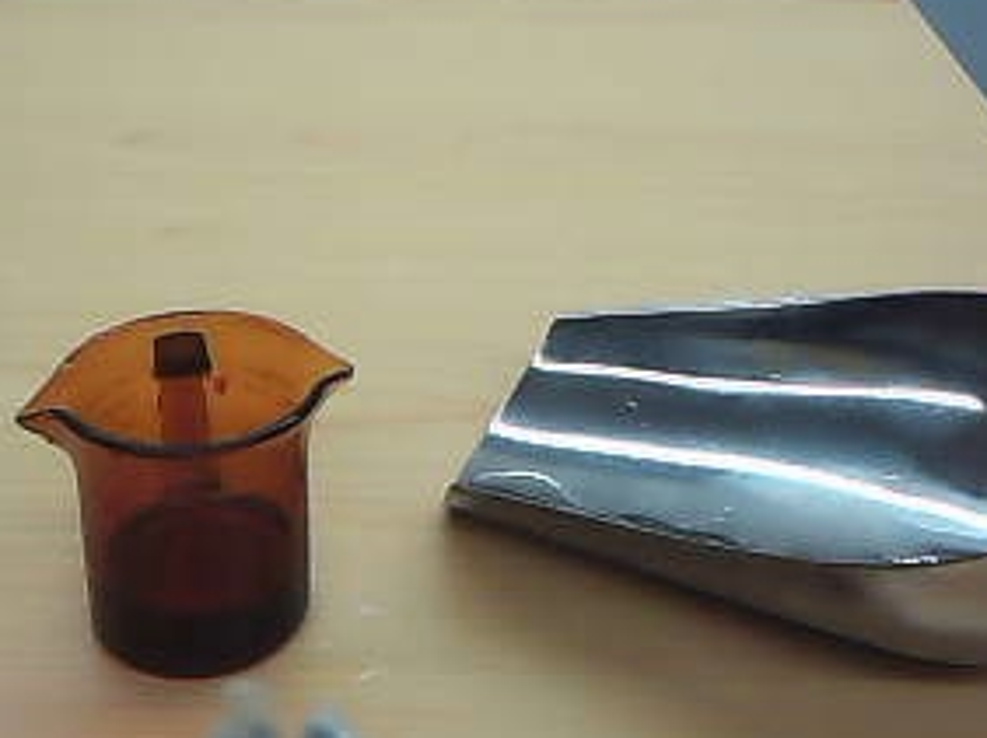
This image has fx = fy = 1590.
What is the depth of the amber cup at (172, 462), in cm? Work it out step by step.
Real size: about 7.9 cm
Endpoints: (135, 669), (200, 311)
Size in the image = sqrt((200 - 135)^2 + (669 - 311)^2) = 364 px
Distance from the camera = focal length * real size / size in the image = 1590 * 7.9 / 364 = 34.5 cm
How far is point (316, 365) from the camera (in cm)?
35.1
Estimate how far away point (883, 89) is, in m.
0.671
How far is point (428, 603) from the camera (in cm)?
36.9
